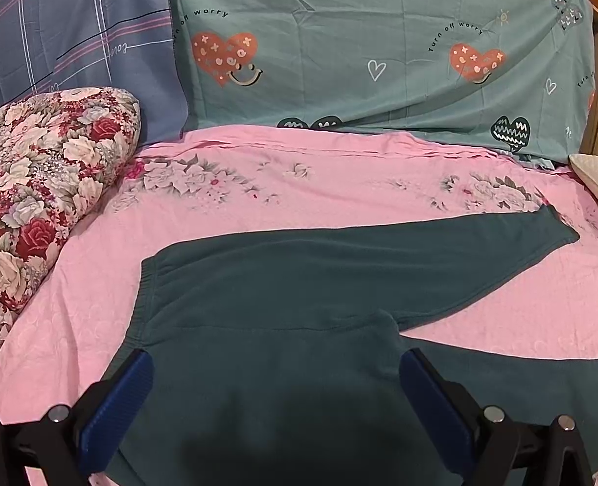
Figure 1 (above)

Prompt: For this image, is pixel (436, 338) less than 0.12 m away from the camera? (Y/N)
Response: N.

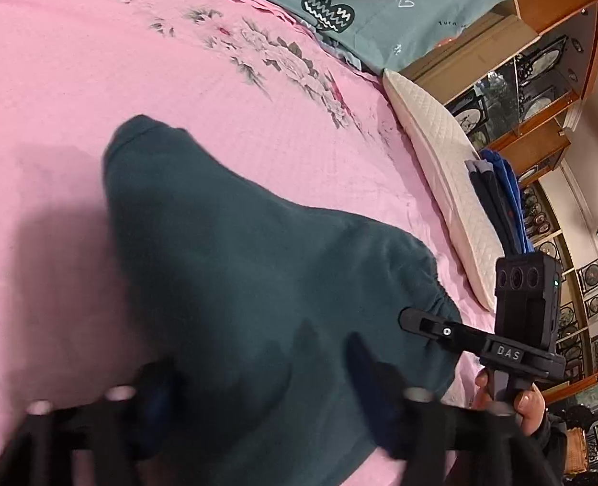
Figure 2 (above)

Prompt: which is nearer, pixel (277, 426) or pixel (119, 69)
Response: Pixel (277, 426).

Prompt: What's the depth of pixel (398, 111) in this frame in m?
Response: 0.722 m.

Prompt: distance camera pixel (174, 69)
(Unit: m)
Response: 0.199 m.

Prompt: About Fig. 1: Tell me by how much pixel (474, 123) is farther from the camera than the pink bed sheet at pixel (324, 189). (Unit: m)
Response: 0.162 m.

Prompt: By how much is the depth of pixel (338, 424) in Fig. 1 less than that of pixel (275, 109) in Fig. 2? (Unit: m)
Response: 0.093 m.

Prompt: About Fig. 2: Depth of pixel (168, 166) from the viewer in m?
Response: 0.115 m.

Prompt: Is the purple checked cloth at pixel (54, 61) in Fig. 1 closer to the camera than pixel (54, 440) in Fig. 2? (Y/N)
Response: N.

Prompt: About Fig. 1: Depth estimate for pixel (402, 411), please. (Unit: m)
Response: 0.191 m.

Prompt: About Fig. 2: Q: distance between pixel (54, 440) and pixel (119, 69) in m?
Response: 0.226 m.

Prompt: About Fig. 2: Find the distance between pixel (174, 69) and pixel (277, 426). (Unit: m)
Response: 0.259 m.

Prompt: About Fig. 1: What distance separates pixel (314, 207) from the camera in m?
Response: 0.436 m.

